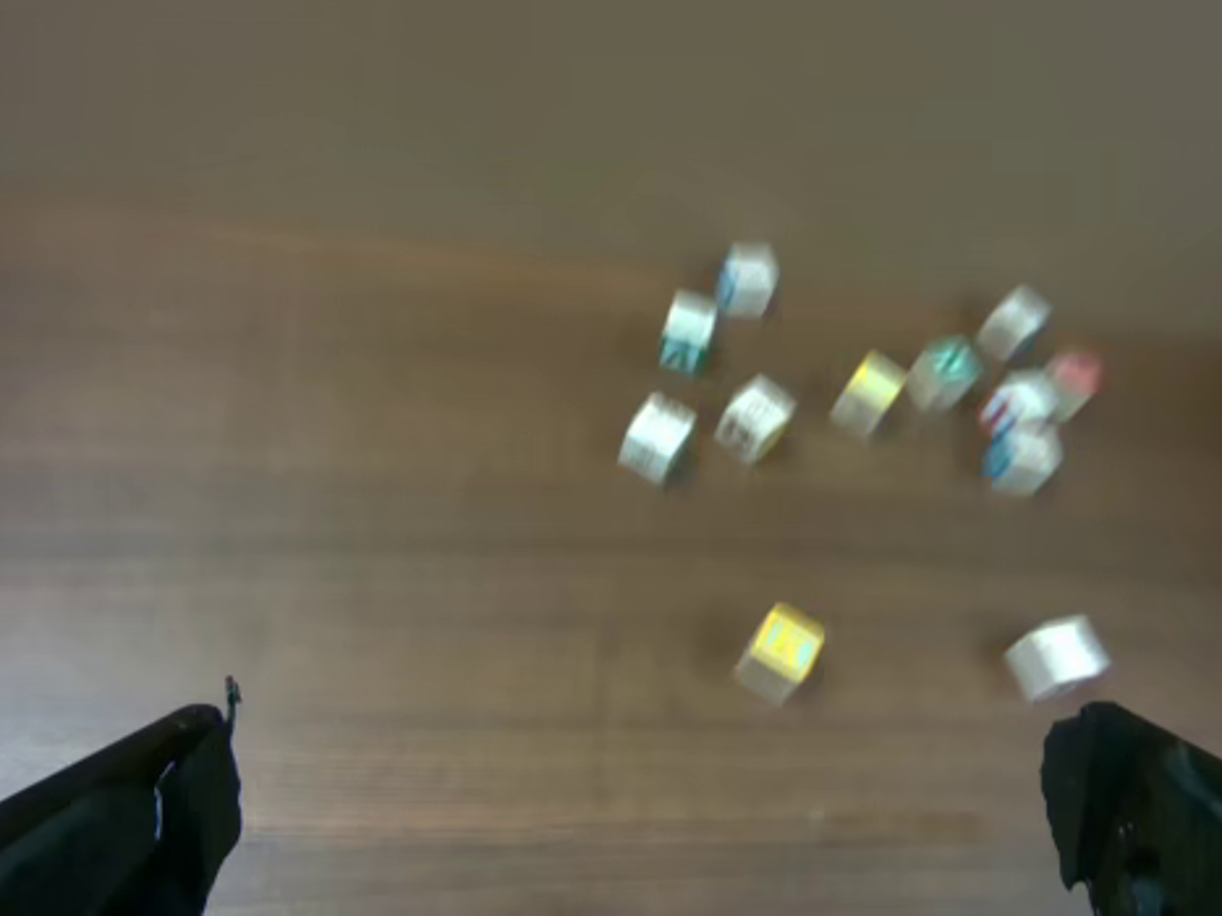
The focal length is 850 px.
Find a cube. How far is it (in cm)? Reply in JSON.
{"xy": [781, 652], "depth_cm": 41.9}
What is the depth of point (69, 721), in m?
0.361
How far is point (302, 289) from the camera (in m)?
0.532
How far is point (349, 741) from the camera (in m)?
0.380
